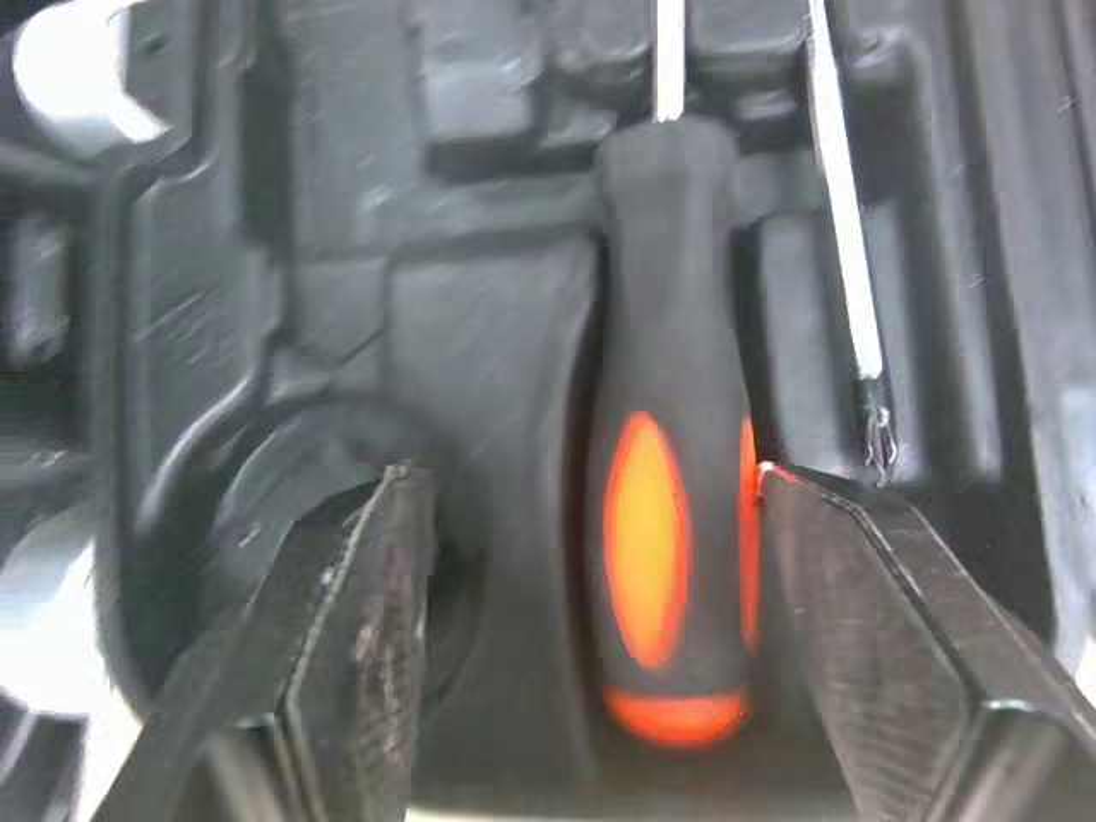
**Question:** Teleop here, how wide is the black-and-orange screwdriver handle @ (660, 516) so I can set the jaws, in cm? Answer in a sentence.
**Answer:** The span of the black-and-orange screwdriver handle @ (660, 516) from edge to edge is 2.1 cm.

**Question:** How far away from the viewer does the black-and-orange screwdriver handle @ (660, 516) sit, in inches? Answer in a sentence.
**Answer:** The depth of the black-and-orange screwdriver handle @ (660, 516) is 3.5 in.

